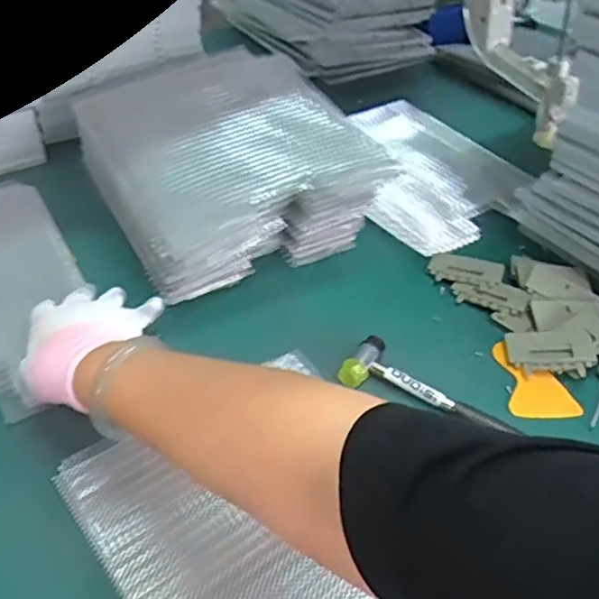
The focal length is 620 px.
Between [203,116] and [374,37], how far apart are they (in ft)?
1.93

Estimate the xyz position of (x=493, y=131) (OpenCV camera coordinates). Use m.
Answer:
(0.295, -0.256, 0.949)

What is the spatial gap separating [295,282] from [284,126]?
17.9 cm

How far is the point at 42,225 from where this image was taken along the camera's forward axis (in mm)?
711

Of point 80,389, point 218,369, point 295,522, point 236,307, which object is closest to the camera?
point 295,522

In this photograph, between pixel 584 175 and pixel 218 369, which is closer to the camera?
pixel 218 369

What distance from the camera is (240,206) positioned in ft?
2.04

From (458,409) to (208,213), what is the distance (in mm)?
308

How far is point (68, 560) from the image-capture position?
18.27 inches

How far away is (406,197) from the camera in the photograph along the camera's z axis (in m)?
0.83

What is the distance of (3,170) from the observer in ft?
2.79

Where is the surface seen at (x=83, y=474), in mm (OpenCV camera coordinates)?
(-173, 140, 501)

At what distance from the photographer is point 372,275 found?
73.8 cm

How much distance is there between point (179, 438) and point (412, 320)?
1.257 feet

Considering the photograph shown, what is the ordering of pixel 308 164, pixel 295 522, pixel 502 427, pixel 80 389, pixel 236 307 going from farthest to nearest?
1. pixel 236 307
2. pixel 308 164
3. pixel 502 427
4. pixel 80 389
5. pixel 295 522

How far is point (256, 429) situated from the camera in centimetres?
34.8

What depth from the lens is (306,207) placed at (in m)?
0.68

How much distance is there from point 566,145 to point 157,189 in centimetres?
44.4

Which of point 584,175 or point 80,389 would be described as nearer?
point 80,389

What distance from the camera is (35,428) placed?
1.781ft

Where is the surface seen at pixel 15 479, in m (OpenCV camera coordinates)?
(-0.229, 0.145, 0.506)

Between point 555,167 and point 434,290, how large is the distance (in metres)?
0.20
